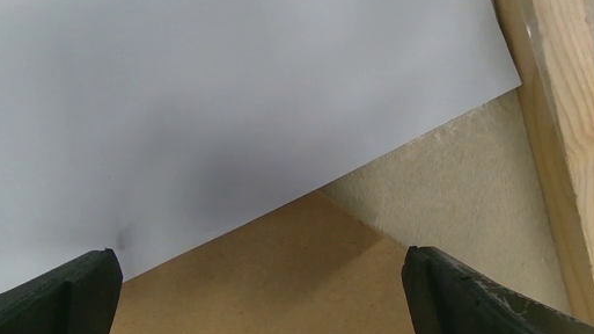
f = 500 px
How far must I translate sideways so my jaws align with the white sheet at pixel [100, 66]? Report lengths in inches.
left: 1.8 inches
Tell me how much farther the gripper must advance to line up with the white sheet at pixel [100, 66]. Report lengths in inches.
1.5 inches
